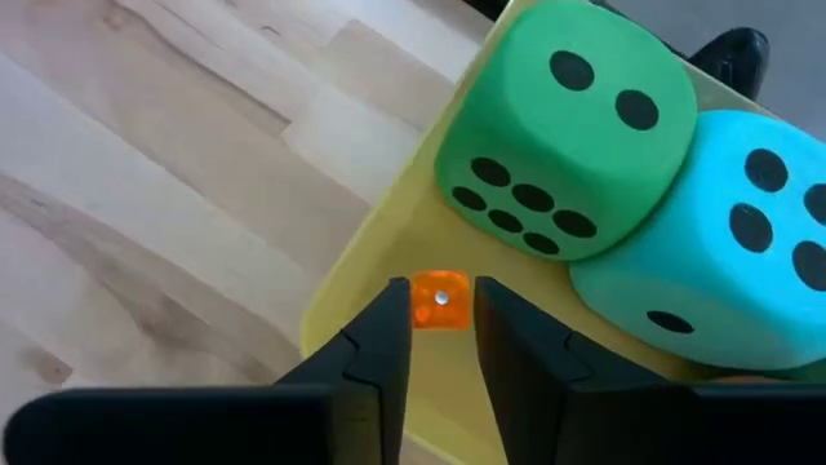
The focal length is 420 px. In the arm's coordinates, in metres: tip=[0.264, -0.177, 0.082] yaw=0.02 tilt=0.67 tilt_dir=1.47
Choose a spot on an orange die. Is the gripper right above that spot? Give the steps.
Orange die: at (440, 288)
Spot straight below the gripper: (451, 302)
Gap right in the image: about -0.003 m
Gap up in the image: about 0.003 m
Image right, in the arm's axes = (cos(yaw), sin(yaw)) = (cos(0.02), sin(0.02)) = (1.000, 0.020)
Image up, in the arm's axes = (-sin(yaw), cos(yaw)) = (-0.020, 1.000)
Move = gap right * image right + gap up * image up = -0.003 * (1.000, 0.020) + 0.003 * (-0.020, 1.000) = (-0.003, 0.003) m
Goal = tip + move = (0.264, -0.177) + (-0.003, 0.003) = (0.261, -0.174) m
Distance to move = sqrt((-0.003)^2 + 0.003^2) = 0.004 m
Lined up (within 0.02 m)? 0.004 < 0.02, so yes
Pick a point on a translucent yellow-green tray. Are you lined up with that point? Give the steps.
Translucent yellow-green tray: at (414, 237)
Spot straight below the gripper: (451, 302)
Gap right in the image: about 0.001 m
Gap up in the image: about 0.044 m
Image right, in the arm's axes = (cos(yaw), sin(yaw)) = (cos(0.02), sin(0.02)) = (1.000, 0.020)
Image up, in the arm's axes = (-sin(yaw), cos(yaw)) = (-0.020, 1.000)
Move = gap right * image right + gap up * image up = 0.001 * (1.000, 0.020) + 0.044 * (-0.020, 1.000) = (0.000, 0.044) m
Goal = tip + move = (0.264, -0.177) + (0.000, 0.044) = (0.264, -0.133) m
Distance to move = sqrt(0.000^2 + 0.044^2) = 0.044 m
Lined up (within 0.02 m)? 0.044 >= 0.02, so no
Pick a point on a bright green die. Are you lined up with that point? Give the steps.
Bright green die: at (563, 150)
Spot straight below the gripper: (451, 302)
Gap right in the image: about 0.042 m
Gap up in the image: about 0.053 m
Image right, in the arm's axes = (cos(yaw), sin(yaw)) = (cos(0.02), sin(0.02)) = (1.000, 0.020)
Image up, in the arm's axes = (-sin(yaw), cos(yaw)) = (-0.020, 1.000)
Move = gap right * image right + gap up * image up = 0.042 * (1.000, 0.020) + 0.053 * (-0.020, 1.000) = (0.041, 0.054) m
Goal = tip + move = (0.264, -0.177) + (0.041, 0.054) = (0.305, -0.123) m
Distance to move = sqrt(0.041^2 + 0.054^2) = 0.068 m
Lined up (within 0.02 m)? 0.068 >= 0.02, so no
